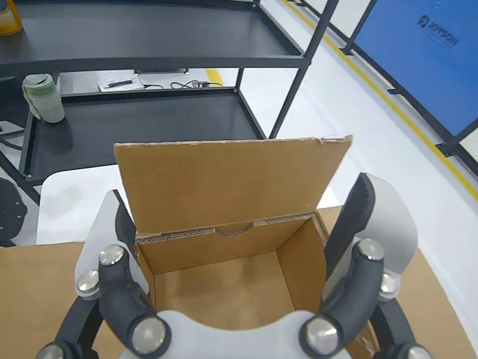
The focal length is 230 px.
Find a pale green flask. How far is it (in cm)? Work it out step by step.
Pixel: (44, 97)
Opposite edges: (27, 102), (60, 94)
Size in the image = √((60 − 27)² + (102 − 94)²) = 34 px
True size ≈ 9.6 cm
Depth = focal length × true size ÷ size in the image = 230 × 9.6 ÷ 34 = 64.9 cm
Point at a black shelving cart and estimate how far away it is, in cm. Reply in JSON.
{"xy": [138, 23], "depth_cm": 52.7}
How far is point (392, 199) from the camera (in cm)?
8.3
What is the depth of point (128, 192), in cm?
20.4
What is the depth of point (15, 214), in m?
0.204
